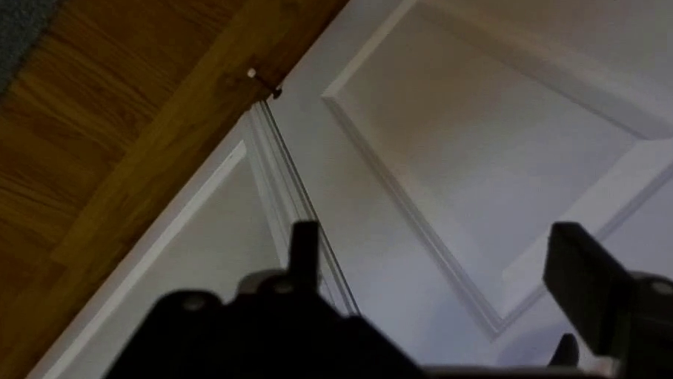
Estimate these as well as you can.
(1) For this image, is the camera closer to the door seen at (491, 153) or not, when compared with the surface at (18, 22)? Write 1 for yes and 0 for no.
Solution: 1
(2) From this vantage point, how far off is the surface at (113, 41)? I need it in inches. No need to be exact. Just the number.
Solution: 42
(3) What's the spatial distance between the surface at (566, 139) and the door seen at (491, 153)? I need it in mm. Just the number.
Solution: 88
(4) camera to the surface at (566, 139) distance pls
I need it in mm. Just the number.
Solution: 532
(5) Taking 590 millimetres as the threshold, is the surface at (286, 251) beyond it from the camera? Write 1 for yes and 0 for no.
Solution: 1
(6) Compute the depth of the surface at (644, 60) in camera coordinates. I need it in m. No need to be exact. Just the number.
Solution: 0.52
